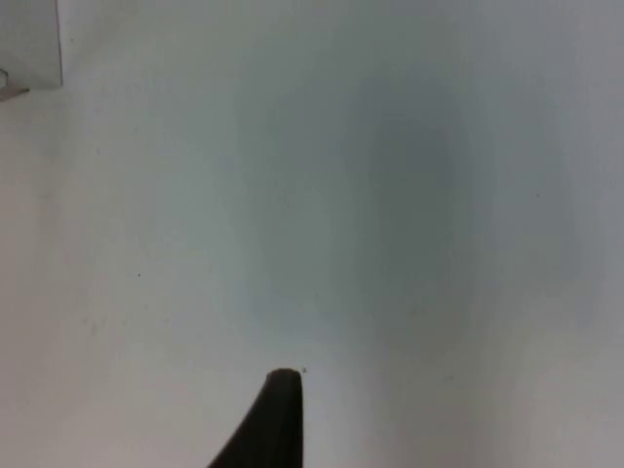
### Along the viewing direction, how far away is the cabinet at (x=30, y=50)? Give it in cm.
~29.0 cm

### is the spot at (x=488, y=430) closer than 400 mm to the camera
Yep

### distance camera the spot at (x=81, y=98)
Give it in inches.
~12.6 in

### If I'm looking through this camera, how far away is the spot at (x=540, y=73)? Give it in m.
~0.301 m

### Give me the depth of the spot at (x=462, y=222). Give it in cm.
~29.8 cm

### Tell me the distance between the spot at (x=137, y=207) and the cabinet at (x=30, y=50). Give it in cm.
~9.0 cm

